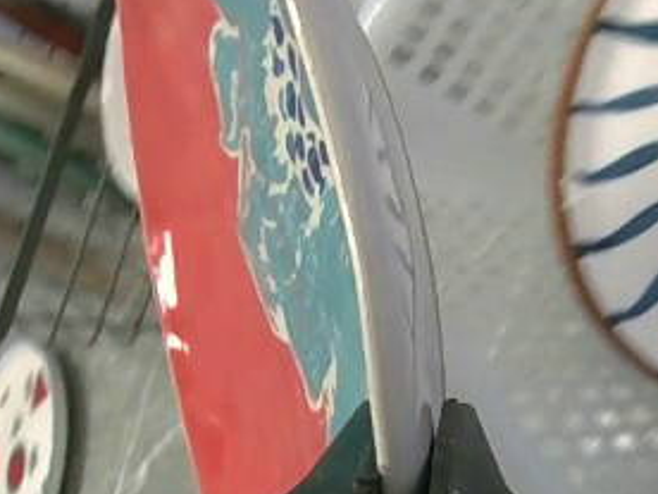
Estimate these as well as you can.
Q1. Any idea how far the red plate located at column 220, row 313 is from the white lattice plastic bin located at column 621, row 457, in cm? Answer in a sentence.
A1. The distance separating the red plate located at column 220, row 313 and the white lattice plastic bin located at column 621, row 457 is roughly 17.1 cm.

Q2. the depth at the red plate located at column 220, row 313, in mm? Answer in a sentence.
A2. The red plate located at column 220, row 313 is at a depth of 252 mm.

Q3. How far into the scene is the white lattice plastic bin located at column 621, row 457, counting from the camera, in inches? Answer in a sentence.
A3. From the viewpoint of this photo, the white lattice plastic bin located at column 621, row 457 is 13.2 in away.

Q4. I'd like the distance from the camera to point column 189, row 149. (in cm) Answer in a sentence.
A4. Point column 189, row 149 has a depth from the camera of 25.3 cm.

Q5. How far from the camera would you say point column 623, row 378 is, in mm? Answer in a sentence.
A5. In this image, the depth of point column 623, row 378 is roughly 343 mm.

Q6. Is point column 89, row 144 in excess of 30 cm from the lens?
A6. Yes

